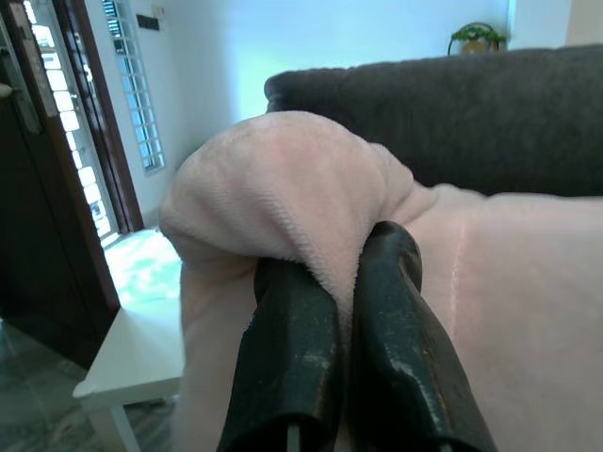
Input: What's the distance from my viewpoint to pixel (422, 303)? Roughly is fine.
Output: 0.06 m
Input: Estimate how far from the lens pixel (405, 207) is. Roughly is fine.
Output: 0.11 m
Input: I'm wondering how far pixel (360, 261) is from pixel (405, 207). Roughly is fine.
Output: 0.05 m
